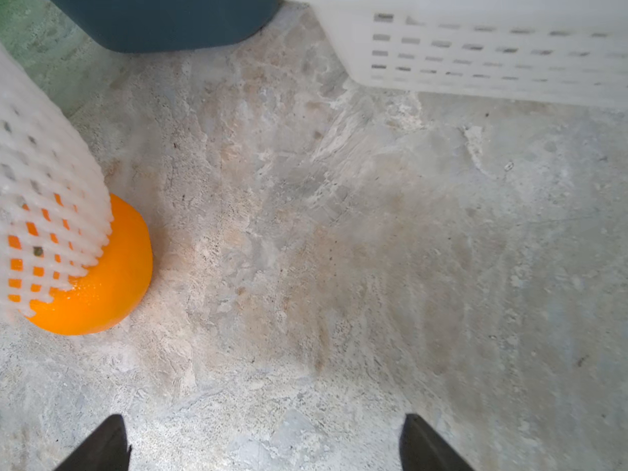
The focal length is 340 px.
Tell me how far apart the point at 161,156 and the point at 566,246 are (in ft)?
0.724

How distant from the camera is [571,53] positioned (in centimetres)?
13.2

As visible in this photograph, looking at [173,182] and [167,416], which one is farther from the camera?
[173,182]

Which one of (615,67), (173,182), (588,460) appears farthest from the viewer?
(173,182)

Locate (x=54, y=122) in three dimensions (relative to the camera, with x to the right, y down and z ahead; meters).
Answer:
(-0.098, -0.040, 0.114)

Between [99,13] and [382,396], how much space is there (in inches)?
9.43

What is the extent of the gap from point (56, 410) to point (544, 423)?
259mm

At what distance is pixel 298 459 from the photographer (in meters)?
0.173

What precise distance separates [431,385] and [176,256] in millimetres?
150

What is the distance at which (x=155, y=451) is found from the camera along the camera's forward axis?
17.9cm

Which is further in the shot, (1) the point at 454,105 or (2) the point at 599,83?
(1) the point at 454,105

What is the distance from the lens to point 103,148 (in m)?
0.213

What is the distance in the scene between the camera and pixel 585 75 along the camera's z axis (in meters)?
0.146

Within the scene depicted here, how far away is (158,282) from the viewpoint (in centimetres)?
19.4

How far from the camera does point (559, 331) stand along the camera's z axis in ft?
0.570

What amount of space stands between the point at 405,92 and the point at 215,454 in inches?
8.23

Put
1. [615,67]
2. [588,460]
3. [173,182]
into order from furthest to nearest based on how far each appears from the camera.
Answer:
[173,182]
[588,460]
[615,67]

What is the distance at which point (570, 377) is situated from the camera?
17.1 cm

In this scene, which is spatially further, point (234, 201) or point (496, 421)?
point (234, 201)

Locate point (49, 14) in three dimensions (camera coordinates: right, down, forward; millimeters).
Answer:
(-207, -162, 236)

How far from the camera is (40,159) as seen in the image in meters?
0.109

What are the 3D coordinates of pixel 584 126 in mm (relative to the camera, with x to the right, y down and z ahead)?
(125, -49, 186)

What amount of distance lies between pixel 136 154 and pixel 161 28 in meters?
0.073
